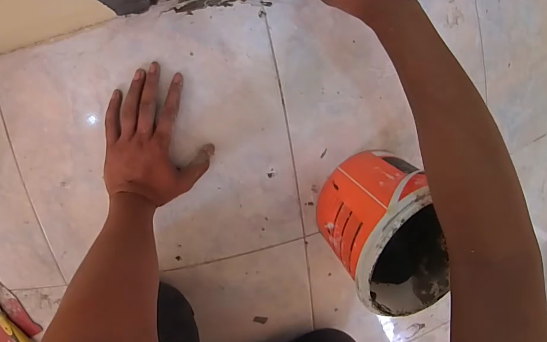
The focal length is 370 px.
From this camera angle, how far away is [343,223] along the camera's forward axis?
48.1cm

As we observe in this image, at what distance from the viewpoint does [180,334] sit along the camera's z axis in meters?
0.450

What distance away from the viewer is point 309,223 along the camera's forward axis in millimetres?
581

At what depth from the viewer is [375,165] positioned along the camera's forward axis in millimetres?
502

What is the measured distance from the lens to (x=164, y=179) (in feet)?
1.487

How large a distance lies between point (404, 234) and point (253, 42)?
392 mm

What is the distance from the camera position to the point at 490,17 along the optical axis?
21.72 inches

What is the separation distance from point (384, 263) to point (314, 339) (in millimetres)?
179

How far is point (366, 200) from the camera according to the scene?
17.79 inches

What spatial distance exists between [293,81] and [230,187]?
0.571ft

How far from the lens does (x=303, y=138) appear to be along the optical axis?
1.745 ft

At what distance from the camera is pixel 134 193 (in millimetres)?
444

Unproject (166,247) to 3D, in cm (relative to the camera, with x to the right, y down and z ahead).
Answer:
(-15.7, 12.0, 53.2)

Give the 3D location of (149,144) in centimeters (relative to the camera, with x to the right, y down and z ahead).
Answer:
(-15.6, -3.2, 44.4)

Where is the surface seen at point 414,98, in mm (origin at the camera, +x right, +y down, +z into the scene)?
(134, -61, 320)
